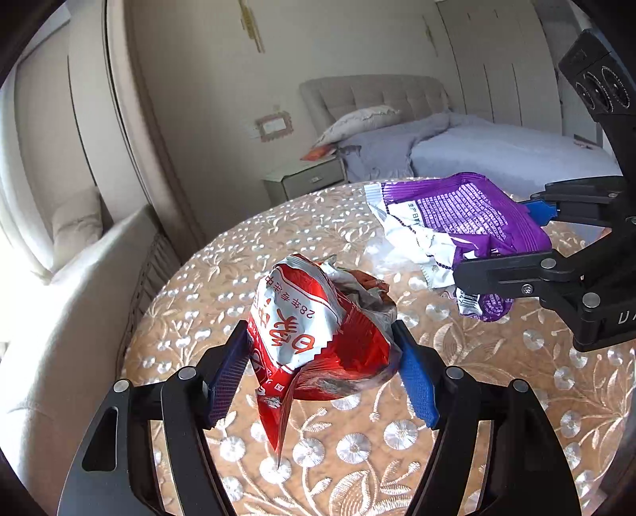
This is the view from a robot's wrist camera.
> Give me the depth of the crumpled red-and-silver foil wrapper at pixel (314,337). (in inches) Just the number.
3.2
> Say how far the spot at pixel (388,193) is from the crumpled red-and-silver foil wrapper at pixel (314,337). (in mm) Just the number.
109
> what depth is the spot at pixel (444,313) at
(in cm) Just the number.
22.1
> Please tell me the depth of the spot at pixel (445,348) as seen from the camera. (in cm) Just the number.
19.0
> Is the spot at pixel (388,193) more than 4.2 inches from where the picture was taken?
Yep.
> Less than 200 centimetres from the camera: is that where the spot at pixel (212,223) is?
Yep.
